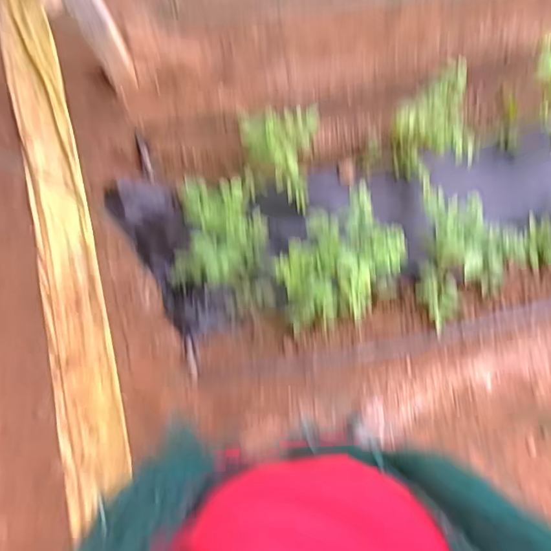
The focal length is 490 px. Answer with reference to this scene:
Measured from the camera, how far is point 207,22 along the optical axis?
5.565 feet

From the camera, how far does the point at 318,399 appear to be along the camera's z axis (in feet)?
4.074

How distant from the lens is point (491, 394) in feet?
4.243

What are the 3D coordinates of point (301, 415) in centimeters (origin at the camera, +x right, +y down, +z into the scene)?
(6.4, 35.1, 122.9)

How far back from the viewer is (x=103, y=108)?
1.480 m

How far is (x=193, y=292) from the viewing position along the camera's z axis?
1314 millimetres

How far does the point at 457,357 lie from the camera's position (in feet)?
4.183

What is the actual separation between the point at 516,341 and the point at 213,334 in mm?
786

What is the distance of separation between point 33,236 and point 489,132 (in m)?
1.323

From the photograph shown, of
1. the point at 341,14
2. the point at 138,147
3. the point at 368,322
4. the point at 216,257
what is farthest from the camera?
the point at 341,14

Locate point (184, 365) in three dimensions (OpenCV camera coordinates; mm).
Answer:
(-232, 229, 1252)

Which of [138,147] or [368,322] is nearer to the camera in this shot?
[368,322]

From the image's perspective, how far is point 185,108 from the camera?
1477mm

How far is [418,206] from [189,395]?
82.7cm

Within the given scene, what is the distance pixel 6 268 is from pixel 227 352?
636 millimetres

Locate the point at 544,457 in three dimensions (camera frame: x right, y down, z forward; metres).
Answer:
(0.708, 0.480, 1.292)

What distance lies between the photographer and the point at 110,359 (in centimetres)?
124.8

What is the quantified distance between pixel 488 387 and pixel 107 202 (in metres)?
1.154

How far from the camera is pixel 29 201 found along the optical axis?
137.3cm

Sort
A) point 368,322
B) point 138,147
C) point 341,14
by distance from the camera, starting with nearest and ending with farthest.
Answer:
point 368,322 → point 138,147 → point 341,14

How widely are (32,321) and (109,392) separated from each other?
28.4cm

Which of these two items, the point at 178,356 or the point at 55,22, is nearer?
the point at 178,356

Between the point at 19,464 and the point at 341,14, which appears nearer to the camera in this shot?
the point at 19,464
